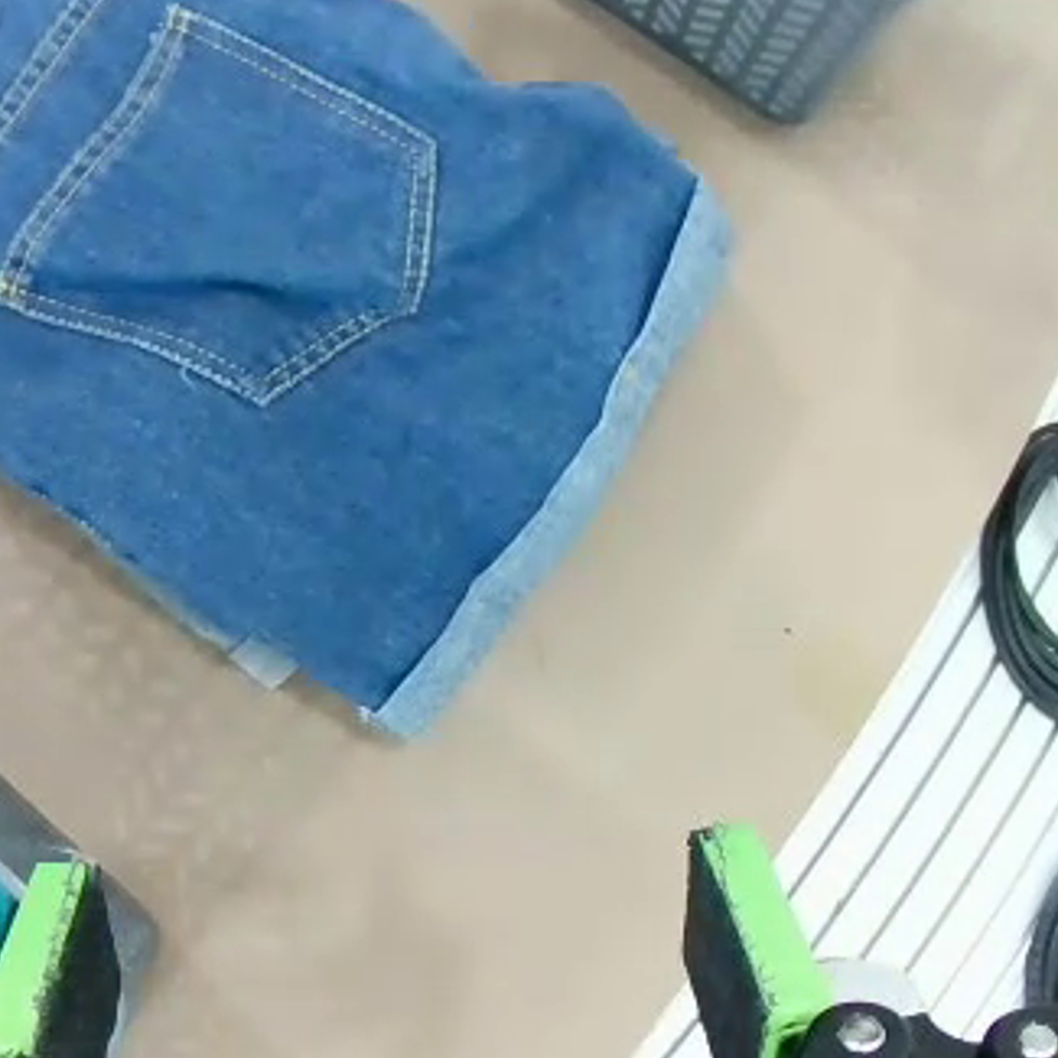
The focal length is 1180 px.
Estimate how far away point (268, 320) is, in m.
0.398
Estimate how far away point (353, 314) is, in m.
0.404
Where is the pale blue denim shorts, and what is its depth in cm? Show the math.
Pixel: (317, 310)
Edge pixels: (91, 537), (409, 10)
Span in pixels = sqrt((409 - 91)^2 + (537 - 10)^2) = 616 px
Real span ≈ 21.6 cm
Depth = focal length * real span / span in pixels = 1180 * 21.6 / 616 = 41.4 cm
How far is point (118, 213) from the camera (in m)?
0.394
